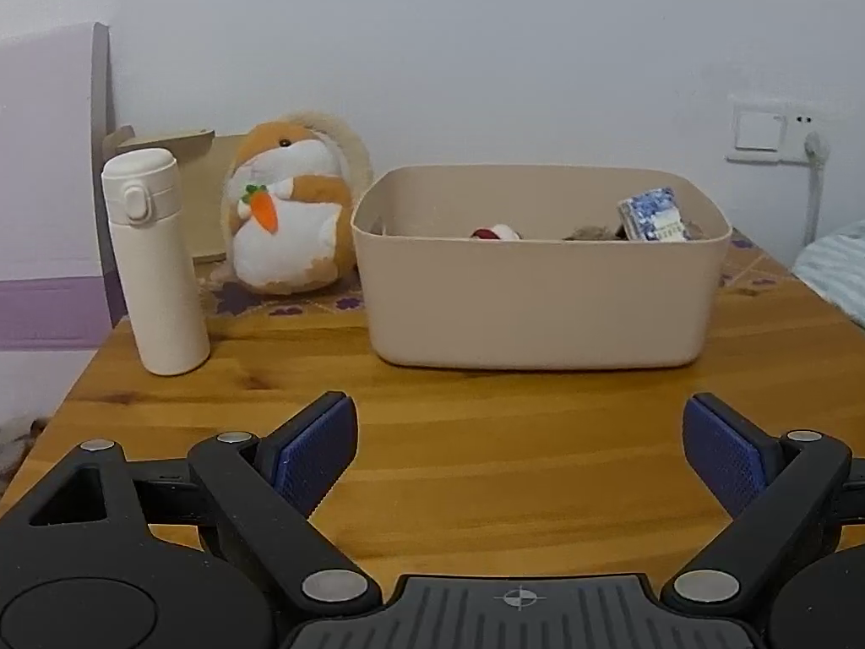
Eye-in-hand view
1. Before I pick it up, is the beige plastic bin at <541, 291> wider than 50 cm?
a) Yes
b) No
b
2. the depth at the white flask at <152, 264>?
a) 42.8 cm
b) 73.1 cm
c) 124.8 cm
a
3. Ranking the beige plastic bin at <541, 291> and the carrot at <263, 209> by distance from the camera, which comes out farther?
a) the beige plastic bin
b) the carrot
b
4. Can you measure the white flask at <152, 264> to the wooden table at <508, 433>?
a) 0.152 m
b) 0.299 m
b
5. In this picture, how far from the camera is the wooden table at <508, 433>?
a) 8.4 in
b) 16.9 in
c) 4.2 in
b
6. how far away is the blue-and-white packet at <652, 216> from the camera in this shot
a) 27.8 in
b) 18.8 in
b
